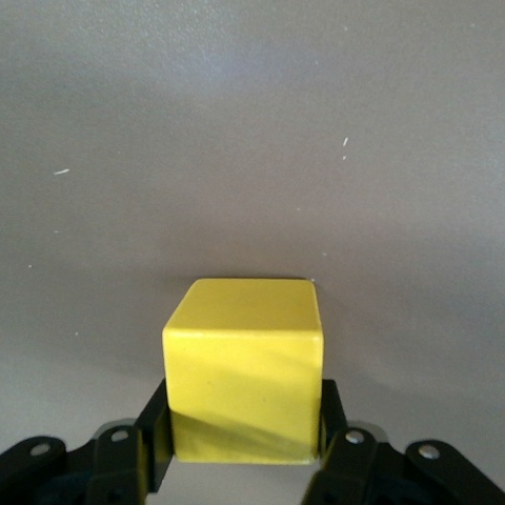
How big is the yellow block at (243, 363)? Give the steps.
Physical span ≈ 6.7 cm
Edge pixels: (243, 279), (243, 462)
Span in pixels = 462 - 279 = 183 px
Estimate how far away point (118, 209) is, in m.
0.165
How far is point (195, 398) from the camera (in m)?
0.132
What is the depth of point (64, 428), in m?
0.197
